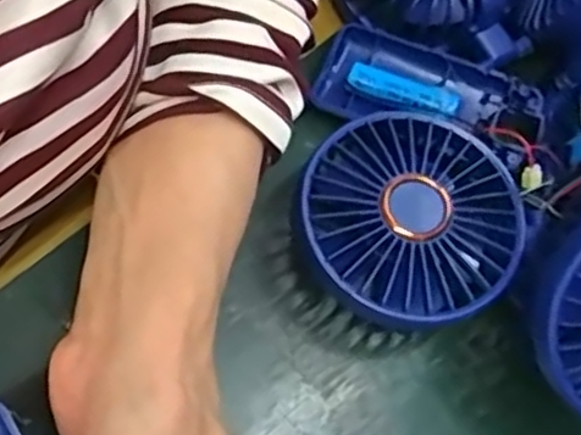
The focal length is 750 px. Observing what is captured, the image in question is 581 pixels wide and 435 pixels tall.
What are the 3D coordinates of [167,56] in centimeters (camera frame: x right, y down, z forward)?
(-4.6, -5.8, 26.9)

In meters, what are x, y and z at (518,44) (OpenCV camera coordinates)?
(0.098, -0.078, 0.367)

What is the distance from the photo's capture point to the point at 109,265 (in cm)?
23.6

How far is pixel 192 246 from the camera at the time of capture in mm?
228

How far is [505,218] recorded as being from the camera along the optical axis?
312 millimetres

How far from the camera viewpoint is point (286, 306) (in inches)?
12.71

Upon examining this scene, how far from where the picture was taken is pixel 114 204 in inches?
9.79

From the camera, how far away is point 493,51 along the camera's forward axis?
364 millimetres

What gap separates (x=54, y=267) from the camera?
12.03 inches

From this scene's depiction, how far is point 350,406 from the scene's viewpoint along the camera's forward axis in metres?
0.31

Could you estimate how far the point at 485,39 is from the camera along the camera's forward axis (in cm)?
36.4
